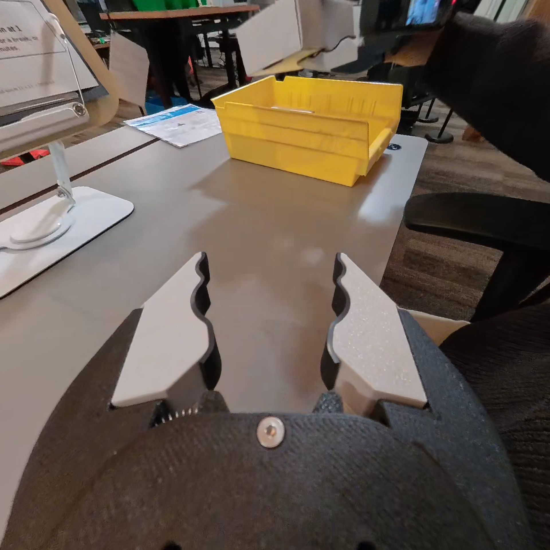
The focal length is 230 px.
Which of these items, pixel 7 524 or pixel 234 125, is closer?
pixel 7 524

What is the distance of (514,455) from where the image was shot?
14.2cm

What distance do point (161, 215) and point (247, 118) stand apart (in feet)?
0.724

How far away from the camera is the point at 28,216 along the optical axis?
366 mm

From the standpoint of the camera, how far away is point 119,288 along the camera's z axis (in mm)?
272

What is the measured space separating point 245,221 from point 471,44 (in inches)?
12.95

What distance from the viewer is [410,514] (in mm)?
40

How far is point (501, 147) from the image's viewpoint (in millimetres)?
301

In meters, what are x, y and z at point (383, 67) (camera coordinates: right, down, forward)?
(0.640, -1.227, 1.362)

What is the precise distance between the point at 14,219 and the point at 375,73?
185.4 centimetres

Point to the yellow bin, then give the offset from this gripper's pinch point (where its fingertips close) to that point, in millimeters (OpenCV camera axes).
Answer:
(300, 139), offset (42, -206, 224)

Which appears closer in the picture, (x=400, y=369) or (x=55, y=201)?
(x=400, y=369)

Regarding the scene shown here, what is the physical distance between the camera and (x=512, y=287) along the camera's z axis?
32.5 cm

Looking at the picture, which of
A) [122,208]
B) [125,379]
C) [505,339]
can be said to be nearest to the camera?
[125,379]

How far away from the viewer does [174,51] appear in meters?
2.269

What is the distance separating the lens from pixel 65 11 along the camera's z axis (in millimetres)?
260

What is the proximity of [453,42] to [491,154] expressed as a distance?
253.2 centimetres

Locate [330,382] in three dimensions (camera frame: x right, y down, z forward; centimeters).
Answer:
(1.9, 3.6, 7.7)
